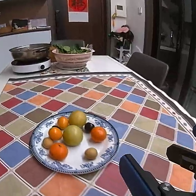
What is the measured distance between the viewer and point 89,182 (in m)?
0.260

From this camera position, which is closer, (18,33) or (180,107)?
(180,107)

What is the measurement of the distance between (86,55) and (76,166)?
2.199 ft

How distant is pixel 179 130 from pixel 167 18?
8.753 ft

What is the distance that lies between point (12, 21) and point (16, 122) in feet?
6.578

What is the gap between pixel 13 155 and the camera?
285 mm

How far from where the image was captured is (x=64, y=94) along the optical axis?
0.588m

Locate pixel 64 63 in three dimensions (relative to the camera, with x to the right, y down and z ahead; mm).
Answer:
(-185, -204, 833)

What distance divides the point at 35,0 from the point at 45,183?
2.292 m

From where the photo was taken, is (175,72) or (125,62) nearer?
(175,72)

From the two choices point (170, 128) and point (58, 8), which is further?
point (58, 8)

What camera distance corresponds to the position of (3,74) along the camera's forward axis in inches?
30.68

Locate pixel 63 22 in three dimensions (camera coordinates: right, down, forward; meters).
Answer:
(-0.483, -1.247, 2.166)

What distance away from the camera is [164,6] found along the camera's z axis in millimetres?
2116

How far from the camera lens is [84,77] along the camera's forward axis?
30.38 inches

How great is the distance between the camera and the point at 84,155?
31.8cm

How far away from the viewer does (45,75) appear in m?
0.765
